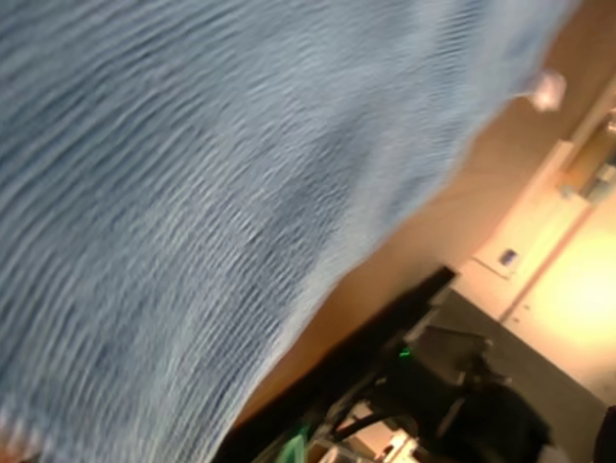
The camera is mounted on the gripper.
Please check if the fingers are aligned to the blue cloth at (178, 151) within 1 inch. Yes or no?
no
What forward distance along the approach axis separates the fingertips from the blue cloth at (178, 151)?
about 1.1 inches
